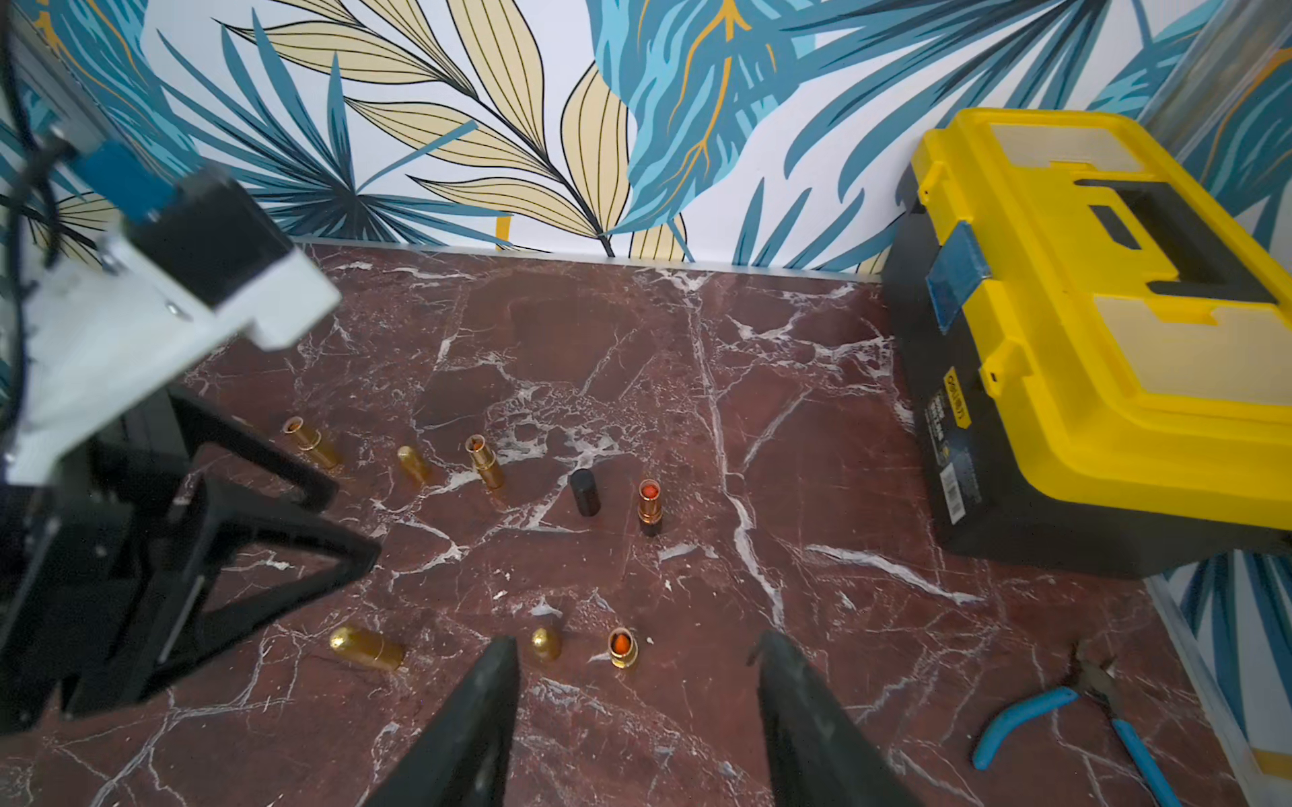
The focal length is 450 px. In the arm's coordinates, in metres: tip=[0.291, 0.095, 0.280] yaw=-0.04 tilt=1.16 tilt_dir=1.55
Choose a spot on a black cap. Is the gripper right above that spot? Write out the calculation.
Black cap: at (581, 480)
Spot straight below the gripper: (649, 758)
Gap right in the image: about -0.053 m
Gap up in the image: about 0.166 m
Image right, in the arm's axes = (cos(yaw), sin(yaw)) = (cos(-0.04), sin(-0.04)) = (0.999, -0.040)
Image up, in the arm's axes = (-sin(yaw), cos(yaw)) = (0.040, 0.999)
Move = gap right * image right + gap up * image up = -0.053 * (0.999, -0.040) + 0.166 * (0.040, 0.999) = (-0.046, 0.168) m
New position = tip + move = (0.291, 0.095) + (-0.046, 0.168) = (0.245, 0.263) m
Length of the move = sqrt((-0.046)^2 + 0.168^2) = 0.174 m
Lined up (within 0.02 m)? 0.174 >= 0.02, so no
